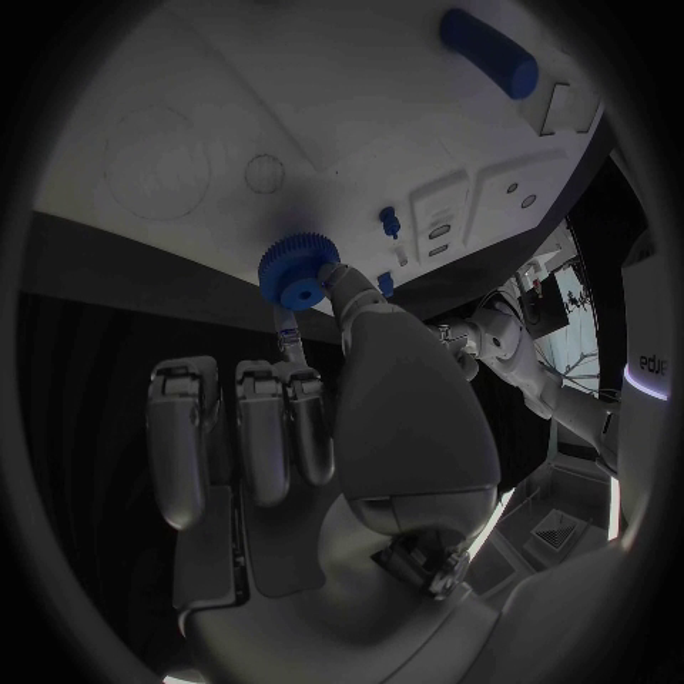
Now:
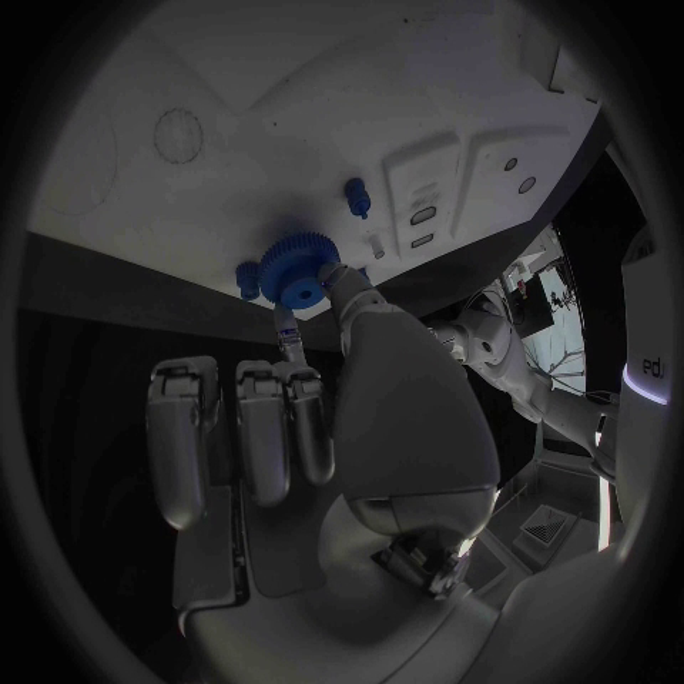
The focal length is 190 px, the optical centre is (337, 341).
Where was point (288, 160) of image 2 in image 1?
[341, 195]
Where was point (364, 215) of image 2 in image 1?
[394, 236]
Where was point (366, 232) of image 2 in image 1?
[393, 245]
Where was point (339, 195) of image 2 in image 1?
[375, 219]
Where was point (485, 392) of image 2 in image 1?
[498, 387]
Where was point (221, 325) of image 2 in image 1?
[262, 320]
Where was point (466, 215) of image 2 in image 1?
[476, 229]
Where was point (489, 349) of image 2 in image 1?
[498, 345]
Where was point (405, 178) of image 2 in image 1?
[426, 207]
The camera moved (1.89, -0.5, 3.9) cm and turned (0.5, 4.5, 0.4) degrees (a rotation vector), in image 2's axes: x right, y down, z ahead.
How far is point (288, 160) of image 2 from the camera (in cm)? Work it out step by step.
Same point in image 1: (341, 195)
Lens distortion: too large to triangulate
Depth by eye ≈ 8.2 cm
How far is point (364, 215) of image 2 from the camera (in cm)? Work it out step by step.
Same point in image 1: (394, 236)
Lens distortion: too large to triangulate
Depth by eye ≈ 10.9 cm
